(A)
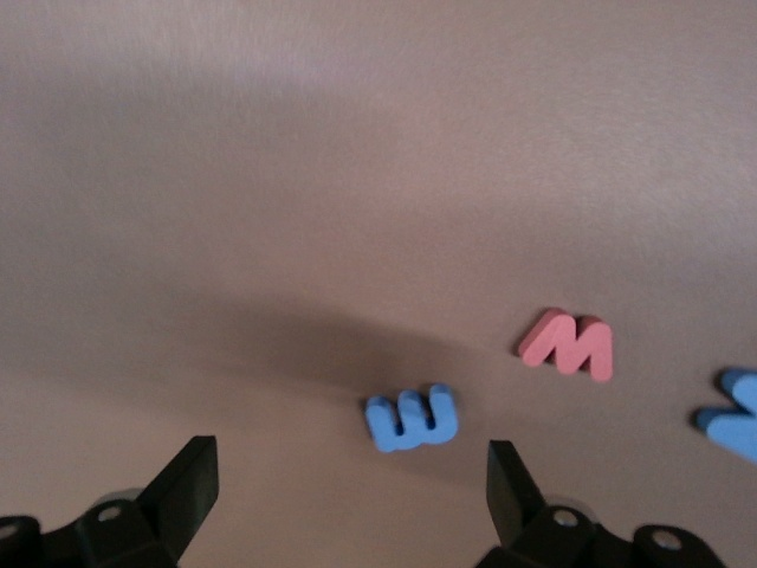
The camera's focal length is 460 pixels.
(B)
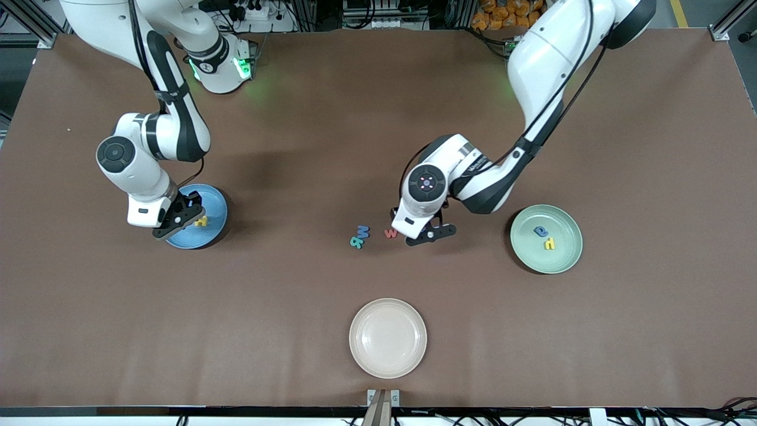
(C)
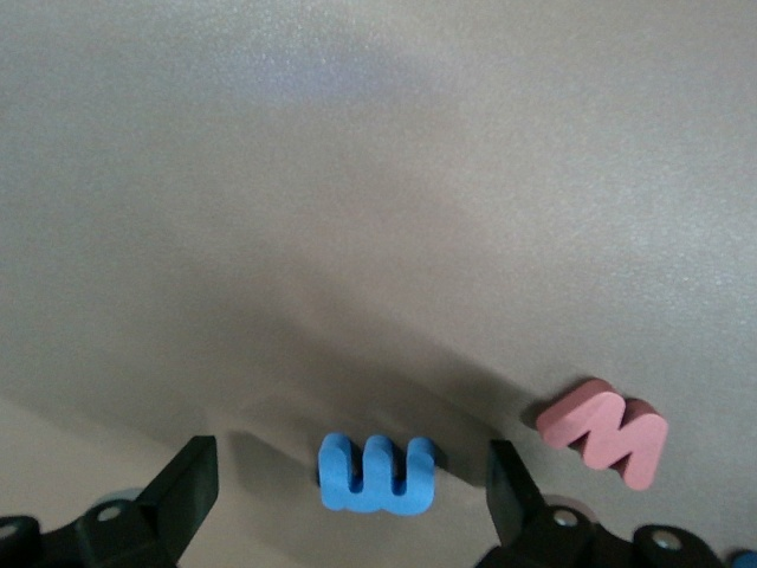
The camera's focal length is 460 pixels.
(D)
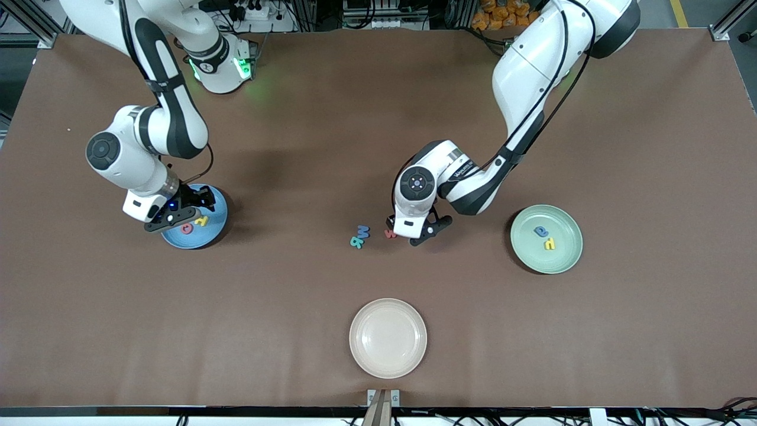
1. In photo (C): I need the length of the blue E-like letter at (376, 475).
I'd guess 3.7 cm.
